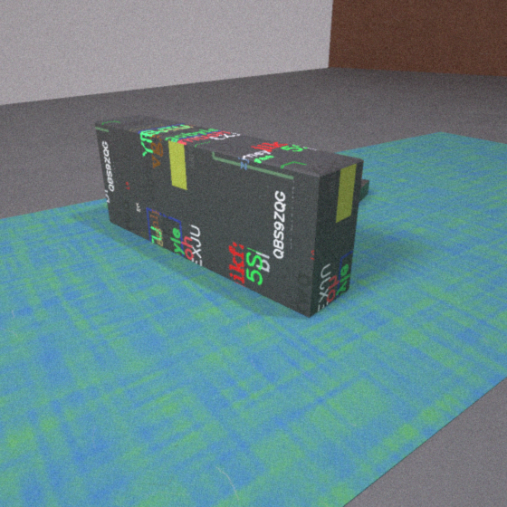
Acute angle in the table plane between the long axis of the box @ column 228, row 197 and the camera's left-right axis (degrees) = 42°
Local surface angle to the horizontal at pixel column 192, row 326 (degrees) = 0°
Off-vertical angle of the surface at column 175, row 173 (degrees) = 0°
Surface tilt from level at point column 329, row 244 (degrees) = 90°
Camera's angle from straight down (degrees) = 63°
